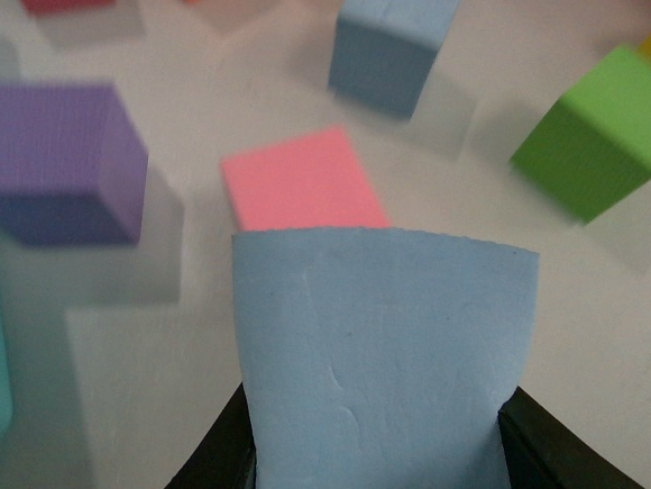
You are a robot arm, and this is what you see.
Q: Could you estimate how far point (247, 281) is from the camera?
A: Around 7.7 centimeters.
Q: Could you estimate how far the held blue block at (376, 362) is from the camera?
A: Around 7.6 centimeters.
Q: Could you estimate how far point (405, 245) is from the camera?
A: Around 7.8 centimeters.
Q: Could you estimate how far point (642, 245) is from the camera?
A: Around 27.6 centimeters.
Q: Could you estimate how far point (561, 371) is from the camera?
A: Around 24.1 centimeters.
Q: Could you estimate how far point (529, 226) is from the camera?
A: Around 27.2 centimeters.
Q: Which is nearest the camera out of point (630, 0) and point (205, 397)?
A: Point (205, 397).
